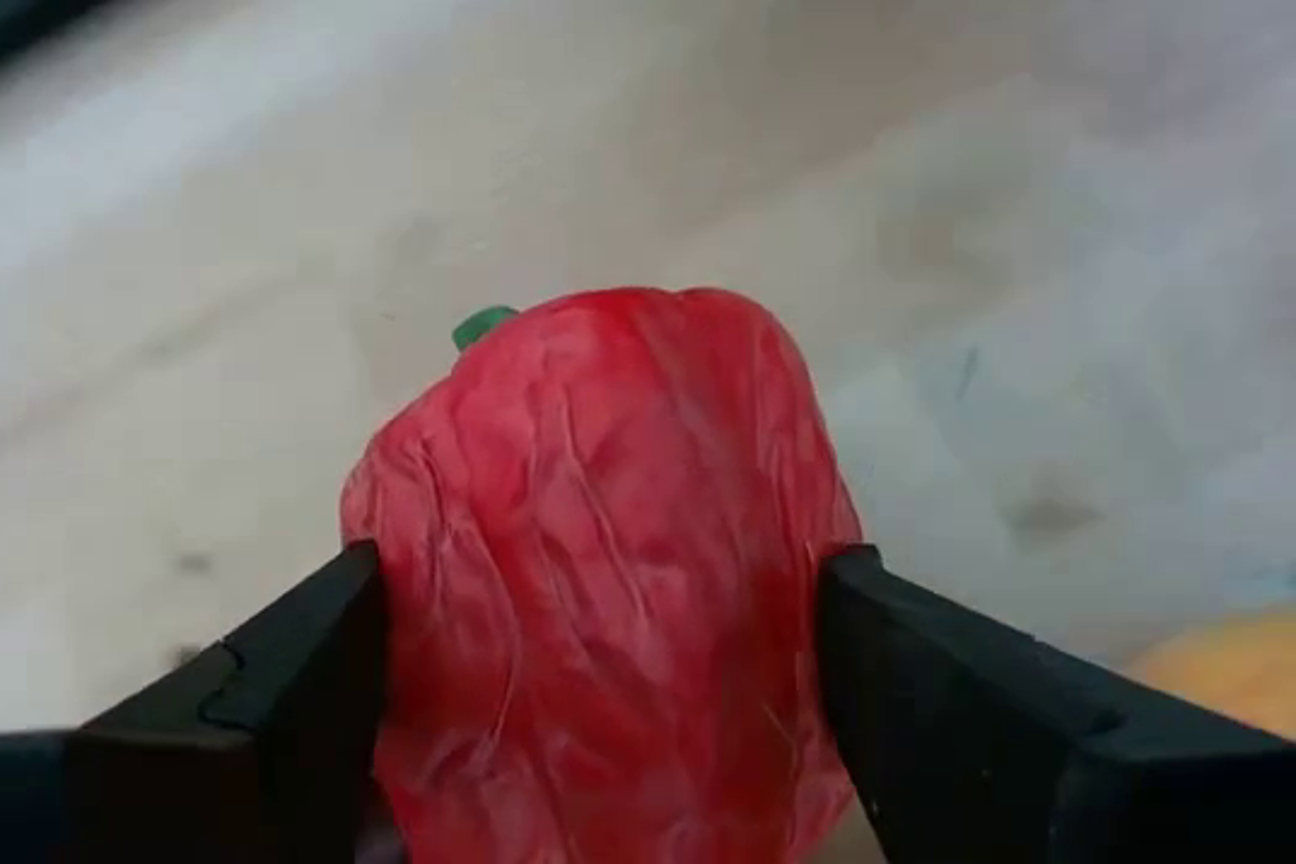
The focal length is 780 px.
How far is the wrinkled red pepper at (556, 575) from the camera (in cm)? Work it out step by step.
Actual size ≈ 5.4 cm
Edges: (384, 575), (814, 575)
Apparent size = 814 - 384 = 430 px
Depth = focal length * actual size / apparent size = 780 * 5.4 / 430 = 9.8 cm
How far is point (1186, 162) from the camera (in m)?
0.173
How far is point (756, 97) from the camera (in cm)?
19.9
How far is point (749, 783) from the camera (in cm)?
9.4
